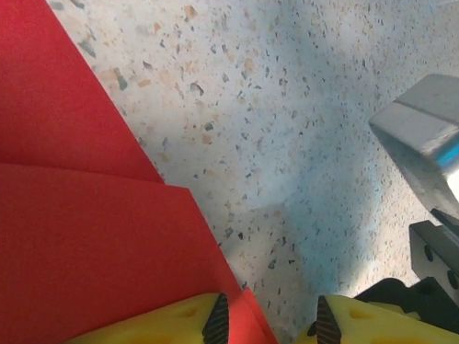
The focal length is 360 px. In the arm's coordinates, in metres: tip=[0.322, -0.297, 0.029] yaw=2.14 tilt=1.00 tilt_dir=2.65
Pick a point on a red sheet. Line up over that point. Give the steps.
Red sheet: at (79, 252)
Going straight down, the gripper lands at: (225, 297)
Gap right in the picture ≈ -0.042 m
Gap up in the picture ≈ 0.022 m
Picture right, in the arm's axes = (cos(yaw), sin(yaw)) = (cos(2.14), sin(2.14)) = (-0.539, 0.842)
Picture up, in the arm's axes = (-sin(yaw), cos(yaw)) = (-0.842, -0.539)
Move = gap right × picture right + gap up × picture up = -0.042 × (-0.539, 0.842) + 0.022 × (-0.842, -0.539) = (0.004, -0.047) m
New position = tip + move = (0.322, -0.297) + (0.004, -0.047) = (0.326, -0.344) m
Distance to move = √(0.004² + (-0.047)²) = 0.047 m
Lined up before the move (within 0.02 m)? 0.047 ≥ 0.02, so no
